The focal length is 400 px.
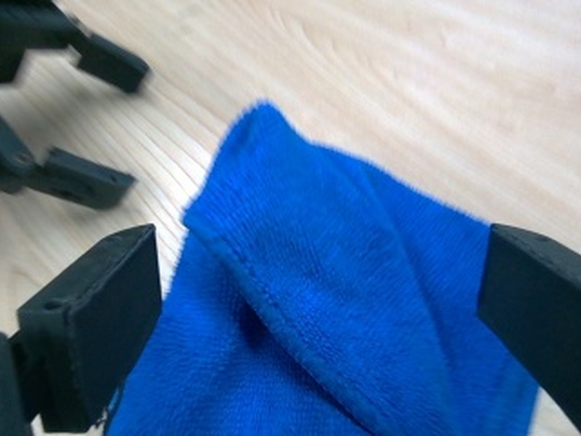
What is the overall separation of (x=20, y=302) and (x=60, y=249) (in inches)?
1.12

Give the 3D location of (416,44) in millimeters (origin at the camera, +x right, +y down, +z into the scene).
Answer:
(85, -117, 265)

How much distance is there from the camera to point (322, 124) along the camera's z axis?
227 mm

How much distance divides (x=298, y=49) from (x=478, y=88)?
0.12m

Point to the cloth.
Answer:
(329, 300)

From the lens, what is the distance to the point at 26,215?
0.20 metres

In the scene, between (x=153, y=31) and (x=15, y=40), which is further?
(x=153, y=31)

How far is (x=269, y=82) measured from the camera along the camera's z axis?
251mm

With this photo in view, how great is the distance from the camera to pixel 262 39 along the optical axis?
280 millimetres

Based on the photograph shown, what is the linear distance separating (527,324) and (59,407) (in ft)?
0.28

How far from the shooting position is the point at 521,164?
0.20 meters

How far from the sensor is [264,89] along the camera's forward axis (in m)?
0.25

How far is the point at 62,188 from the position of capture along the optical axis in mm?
173

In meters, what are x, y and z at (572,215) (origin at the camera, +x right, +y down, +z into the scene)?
(0.131, -0.001, 0.183)

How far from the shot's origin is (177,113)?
240 mm

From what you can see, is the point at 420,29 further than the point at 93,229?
Yes

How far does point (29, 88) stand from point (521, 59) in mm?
325

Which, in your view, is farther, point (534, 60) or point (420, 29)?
point (420, 29)
